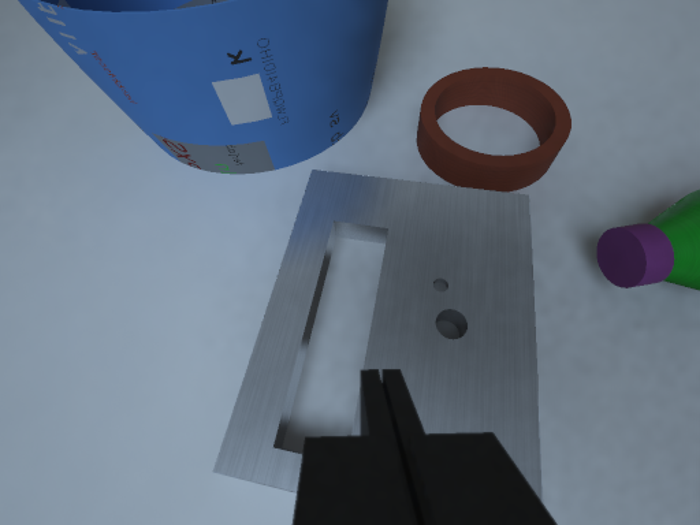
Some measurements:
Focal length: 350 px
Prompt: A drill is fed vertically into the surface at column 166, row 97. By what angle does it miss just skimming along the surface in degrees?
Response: 8°

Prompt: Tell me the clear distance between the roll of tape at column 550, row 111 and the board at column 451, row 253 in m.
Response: 0.012 m

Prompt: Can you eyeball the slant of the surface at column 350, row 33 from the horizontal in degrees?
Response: 82°

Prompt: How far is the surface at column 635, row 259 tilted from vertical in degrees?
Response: 0°

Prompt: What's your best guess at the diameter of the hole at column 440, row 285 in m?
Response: 0.008 m

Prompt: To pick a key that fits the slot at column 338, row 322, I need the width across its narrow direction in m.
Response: 0.032 m

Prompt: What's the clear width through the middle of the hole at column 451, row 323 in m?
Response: 0.015 m

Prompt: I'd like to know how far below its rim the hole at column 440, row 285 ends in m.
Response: 0.004 m

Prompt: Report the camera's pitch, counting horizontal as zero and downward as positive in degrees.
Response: 62°

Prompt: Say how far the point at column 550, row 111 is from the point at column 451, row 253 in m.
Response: 0.129 m

